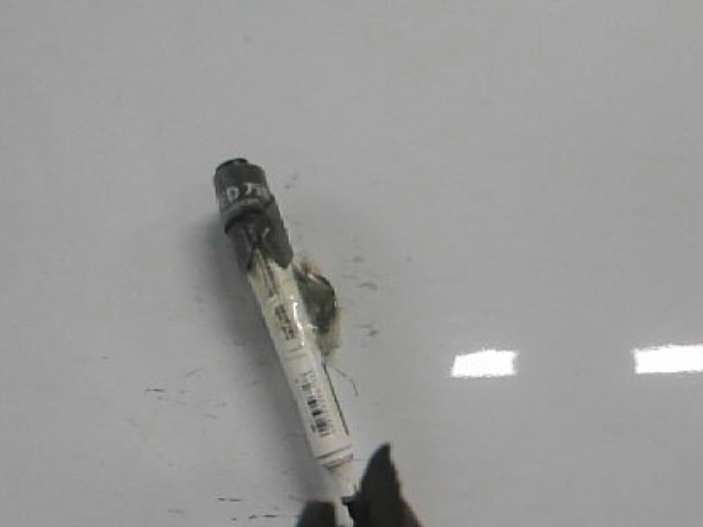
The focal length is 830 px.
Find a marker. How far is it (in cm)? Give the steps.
Pixel: (253, 228)
Opposite edges: (230, 160), (353, 471)
Apparent size = √((353 - 230)² + (471 - 160)²) = 334 px
Physical size ≈ 12.3 cm
Distance from the camera = focal length × physical size / apparent size = 830 × 12.3 / 334 = 30.6 cm
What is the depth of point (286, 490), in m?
0.320
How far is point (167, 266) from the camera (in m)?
0.328
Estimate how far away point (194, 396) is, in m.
0.324
